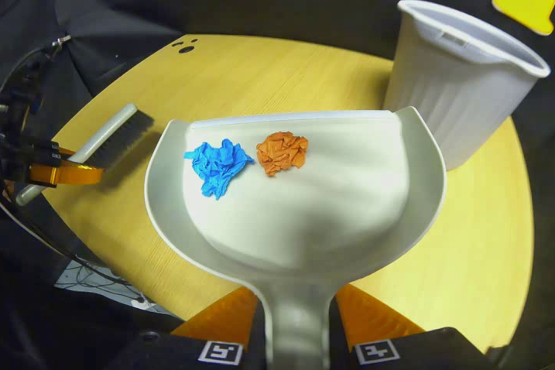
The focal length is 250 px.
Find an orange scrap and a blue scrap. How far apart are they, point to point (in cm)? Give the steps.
Orange scrap: at (282, 151), depth ≈ 18.3 cm
Blue scrap: at (217, 165), depth ≈ 18.3 cm
Gap in the image plane ≈ 5.2 cm
Depth gap = 18.3 − 18.3 = 0.0 cm
Distance = √(gap in the image plane² + depth gap²) = √(5.2² + 0.0²) = 5.2 cm
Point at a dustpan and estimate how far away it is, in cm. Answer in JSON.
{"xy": [303, 198], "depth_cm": 17.1}
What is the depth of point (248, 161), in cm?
18.7
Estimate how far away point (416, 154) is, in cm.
16.3
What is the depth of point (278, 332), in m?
0.087
